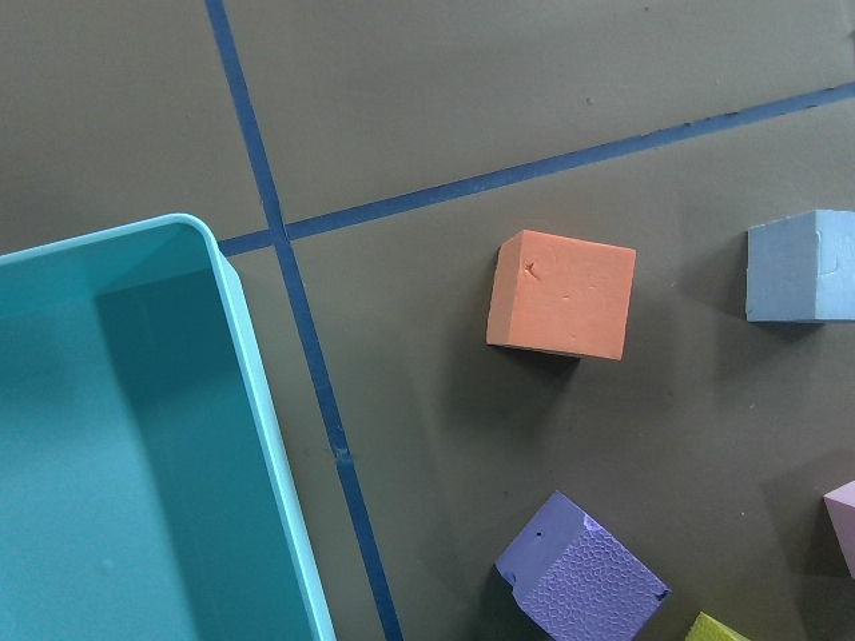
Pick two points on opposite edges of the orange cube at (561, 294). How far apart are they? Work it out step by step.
Real span ≈ 6.1 cm
Edge pixels: (553, 353), (569, 238)
Span in the image = √((569 - 553)² + (353 - 238)²) = 116 px
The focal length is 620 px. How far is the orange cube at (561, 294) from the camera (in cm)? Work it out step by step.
Depth = focal length × real span / span in the image = 620 × 6.1 / 116 = 32.6 cm
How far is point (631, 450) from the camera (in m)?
0.391
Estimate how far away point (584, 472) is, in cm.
38.7
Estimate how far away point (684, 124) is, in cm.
39.8
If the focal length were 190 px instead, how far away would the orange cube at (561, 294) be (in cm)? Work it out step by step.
Depth = focal length × real span / span in the image = 190 × 6.1 / 116 = 10.0 cm
